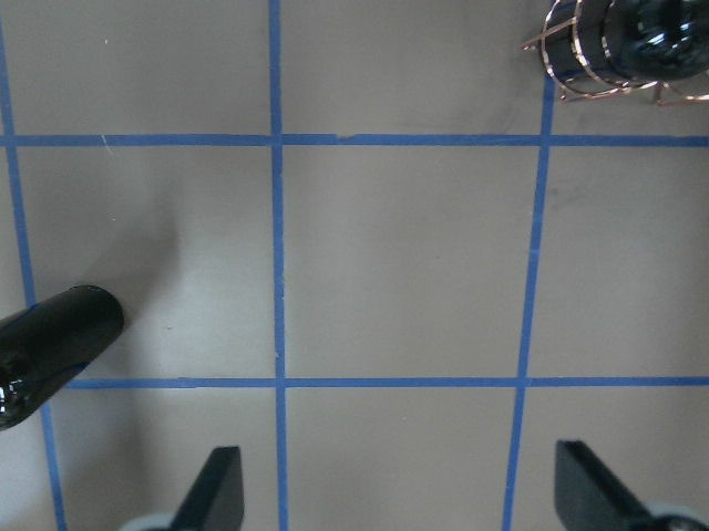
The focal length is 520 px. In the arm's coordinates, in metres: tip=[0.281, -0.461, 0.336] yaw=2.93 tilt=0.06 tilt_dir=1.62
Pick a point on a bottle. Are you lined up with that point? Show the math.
Bottle: pixel (50, 340)
Going straight down, the gripper lands at: (364, 267)
Error right in the picture ≈ -0.242 m
Error up in the picture ≈ -0.031 m
Picture right, in the arm's axes = (cos(yaw), sin(yaw)) = (cos(2.93), sin(2.93)) = (-0.978, 0.210)
Picture up, in the arm's axes = (-sin(yaw), cos(yaw)) = (-0.210, -0.978)
Move = error right · picture right + error up · picture up = -0.242 · (-0.978, 0.210) + (-0.031) · (-0.210, -0.978) = (0.243, -0.021) m
Goal = tip + move = (0.281, -0.461) + (0.243, -0.021) = (0.524, -0.482) m
Length of the move = √(0.243² + (-0.021)²) = 0.244 m
Lined up (within 0.02 m)? 0.244 ≥ 0.02, so no
